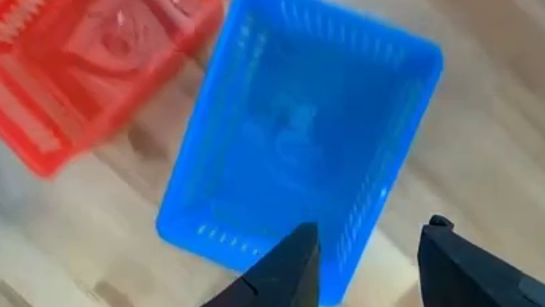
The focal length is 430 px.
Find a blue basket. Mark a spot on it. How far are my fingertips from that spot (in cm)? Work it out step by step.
Where the fingertips would meet: at (372, 240), depth ~ 10.9 cm
Blue basket: at (297, 144), depth ~ 29.0 cm
Ahead = object depth - fingertip depth = 29.0 - 10.9 = 18.1 cm
Right of the fingertips ~ -3.2 cm
Down from the fingertips ~ -3.3 cm
Total distance = sqrt(ahead**2 + right**2 + down**2) = sqrt(18.1**2 + (-3.2)**2 + (-3.3)**2) = 18.7 cm
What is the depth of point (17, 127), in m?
0.252
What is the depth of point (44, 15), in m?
0.286
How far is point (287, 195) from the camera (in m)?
0.296
